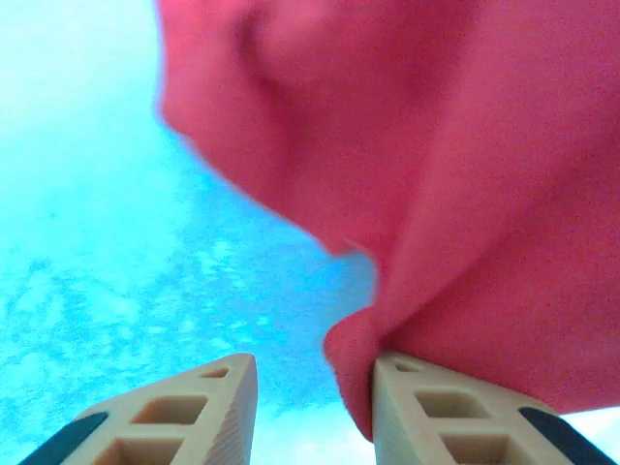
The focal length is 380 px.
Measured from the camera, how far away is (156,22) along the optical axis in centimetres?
15.9

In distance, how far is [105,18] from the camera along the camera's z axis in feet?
0.539

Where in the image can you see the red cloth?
[436, 174]

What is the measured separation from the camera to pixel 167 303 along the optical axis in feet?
0.503

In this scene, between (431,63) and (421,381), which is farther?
(431,63)

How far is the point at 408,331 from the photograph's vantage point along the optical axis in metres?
0.090

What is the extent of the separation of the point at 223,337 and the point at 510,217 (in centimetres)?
10.9

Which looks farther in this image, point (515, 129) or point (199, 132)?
point (199, 132)

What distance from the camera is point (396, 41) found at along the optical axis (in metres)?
0.130

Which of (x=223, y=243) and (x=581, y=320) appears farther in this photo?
(x=223, y=243)

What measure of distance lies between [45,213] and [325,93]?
5.32 inches

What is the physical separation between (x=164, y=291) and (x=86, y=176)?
6.2cm

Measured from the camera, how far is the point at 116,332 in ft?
0.518

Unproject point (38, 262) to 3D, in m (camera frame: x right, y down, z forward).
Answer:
(-0.121, 0.014, 0.168)

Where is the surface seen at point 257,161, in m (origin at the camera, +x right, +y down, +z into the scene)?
(-0.019, -0.026, 0.143)

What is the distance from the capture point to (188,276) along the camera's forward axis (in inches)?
5.96

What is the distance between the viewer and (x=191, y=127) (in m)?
0.148

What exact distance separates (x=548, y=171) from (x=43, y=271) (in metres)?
0.195
